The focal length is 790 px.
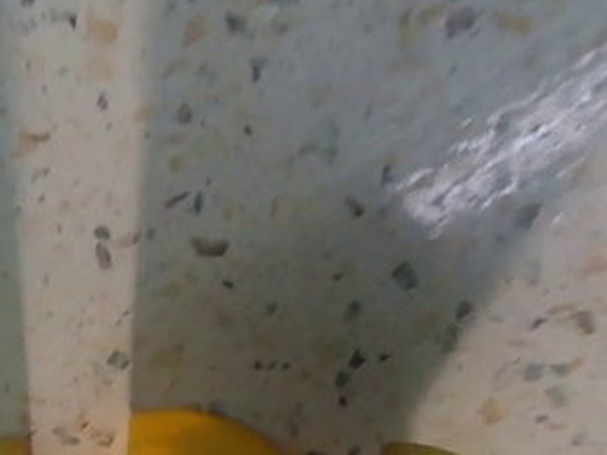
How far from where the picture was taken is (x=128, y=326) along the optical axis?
88mm

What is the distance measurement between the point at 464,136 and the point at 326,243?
0.02 m

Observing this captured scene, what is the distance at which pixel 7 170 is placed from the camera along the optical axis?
8.1 cm

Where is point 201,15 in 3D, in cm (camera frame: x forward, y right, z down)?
(8.0, -1.1, -2.2)

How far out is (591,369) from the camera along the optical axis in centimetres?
10.2

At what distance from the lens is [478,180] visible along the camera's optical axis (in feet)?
0.30

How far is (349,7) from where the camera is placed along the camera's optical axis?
0.08m

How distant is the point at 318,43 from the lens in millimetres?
84

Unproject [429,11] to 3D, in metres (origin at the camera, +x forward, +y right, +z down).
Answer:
(0.085, 0.013, -0.023)

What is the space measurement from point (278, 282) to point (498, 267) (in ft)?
0.08

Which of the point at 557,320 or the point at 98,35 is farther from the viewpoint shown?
the point at 557,320

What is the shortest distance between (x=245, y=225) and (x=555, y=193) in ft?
0.12

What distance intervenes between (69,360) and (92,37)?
3.7 centimetres

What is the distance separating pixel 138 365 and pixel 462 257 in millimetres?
39

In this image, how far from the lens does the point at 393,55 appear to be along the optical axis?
0.09 metres

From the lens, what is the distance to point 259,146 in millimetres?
85

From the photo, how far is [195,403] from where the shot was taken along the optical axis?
9.3 centimetres

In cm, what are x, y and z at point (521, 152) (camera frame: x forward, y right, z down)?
(9.1, 2.4, -0.8)
